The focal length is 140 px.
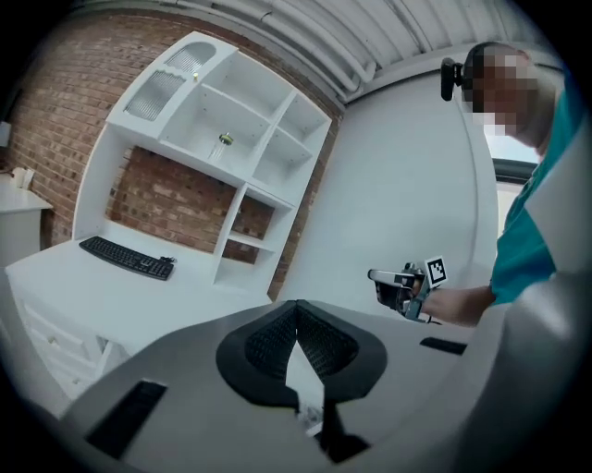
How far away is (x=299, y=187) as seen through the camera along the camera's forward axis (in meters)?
0.730

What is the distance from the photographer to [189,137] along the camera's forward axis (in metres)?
0.544

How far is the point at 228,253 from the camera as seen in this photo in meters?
0.866

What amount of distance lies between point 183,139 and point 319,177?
100.7 centimetres

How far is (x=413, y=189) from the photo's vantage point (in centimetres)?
58.0

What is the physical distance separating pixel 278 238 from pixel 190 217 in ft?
1.778

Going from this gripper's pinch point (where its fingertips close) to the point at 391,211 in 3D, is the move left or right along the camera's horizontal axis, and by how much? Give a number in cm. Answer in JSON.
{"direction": "right", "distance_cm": 50.6}

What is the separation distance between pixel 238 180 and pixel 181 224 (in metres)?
0.452

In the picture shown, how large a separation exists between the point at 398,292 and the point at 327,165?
3.773ft

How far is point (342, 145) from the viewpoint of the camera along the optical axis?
107.6cm

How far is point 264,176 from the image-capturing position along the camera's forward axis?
0.817 meters

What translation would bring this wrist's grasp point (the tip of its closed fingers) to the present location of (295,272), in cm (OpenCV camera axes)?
(-0.3, 23.8, 96.1)

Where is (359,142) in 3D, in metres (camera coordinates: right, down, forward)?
(0.516, -0.741, 0.941)

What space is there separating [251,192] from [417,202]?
83.3cm

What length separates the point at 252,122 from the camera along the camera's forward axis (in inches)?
22.49

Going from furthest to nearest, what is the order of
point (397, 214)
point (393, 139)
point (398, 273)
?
point (393, 139) → point (397, 214) → point (398, 273)

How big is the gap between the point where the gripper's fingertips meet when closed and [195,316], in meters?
0.458

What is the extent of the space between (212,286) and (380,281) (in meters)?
0.649

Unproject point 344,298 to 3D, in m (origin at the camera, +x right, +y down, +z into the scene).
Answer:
(0.277, 0.357, 0.715)

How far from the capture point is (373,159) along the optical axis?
81.4cm

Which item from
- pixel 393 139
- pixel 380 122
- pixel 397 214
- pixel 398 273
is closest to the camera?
pixel 398 273

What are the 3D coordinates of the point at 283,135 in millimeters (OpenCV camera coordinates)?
(-58, -508, 621)

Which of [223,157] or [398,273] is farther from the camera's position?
[223,157]

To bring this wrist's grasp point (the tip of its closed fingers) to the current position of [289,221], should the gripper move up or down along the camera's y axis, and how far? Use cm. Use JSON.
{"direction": "up", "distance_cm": 12.5}

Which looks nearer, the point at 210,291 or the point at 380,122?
the point at 210,291

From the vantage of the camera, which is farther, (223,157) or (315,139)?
(315,139)

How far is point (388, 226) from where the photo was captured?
0.648 m
